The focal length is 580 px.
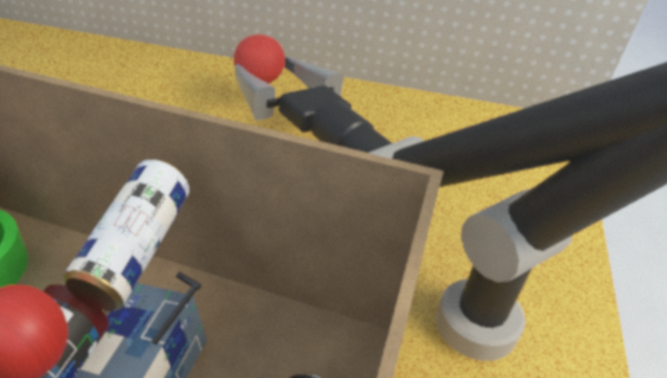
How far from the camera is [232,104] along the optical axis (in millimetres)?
920

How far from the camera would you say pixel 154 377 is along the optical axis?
489 mm

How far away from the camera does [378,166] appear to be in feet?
1.619

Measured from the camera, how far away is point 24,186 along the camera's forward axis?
658 mm

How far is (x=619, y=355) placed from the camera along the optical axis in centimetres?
64.2

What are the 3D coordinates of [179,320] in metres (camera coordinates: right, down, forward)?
(-0.141, 0.120, 0.520)

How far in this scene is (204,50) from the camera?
103.2 cm

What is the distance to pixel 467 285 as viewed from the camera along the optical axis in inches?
23.58

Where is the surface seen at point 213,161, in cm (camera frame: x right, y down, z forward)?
(-11.6, -2.6, 54.4)

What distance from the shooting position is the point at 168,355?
50.8 centimetres
